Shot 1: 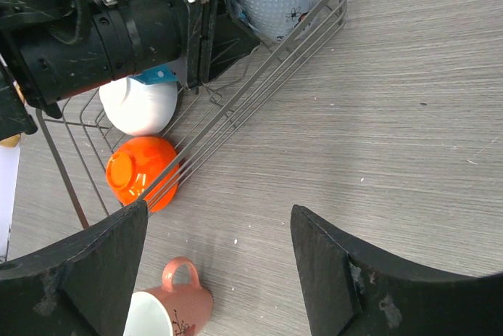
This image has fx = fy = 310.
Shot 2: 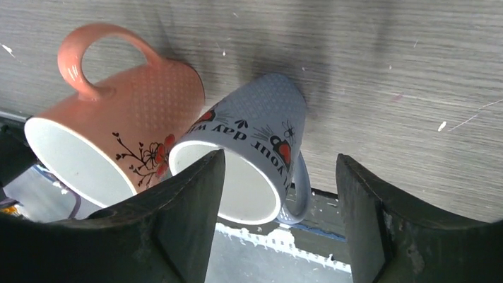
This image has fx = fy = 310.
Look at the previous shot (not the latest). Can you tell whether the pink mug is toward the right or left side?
Left
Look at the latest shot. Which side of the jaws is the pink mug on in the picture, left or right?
Left
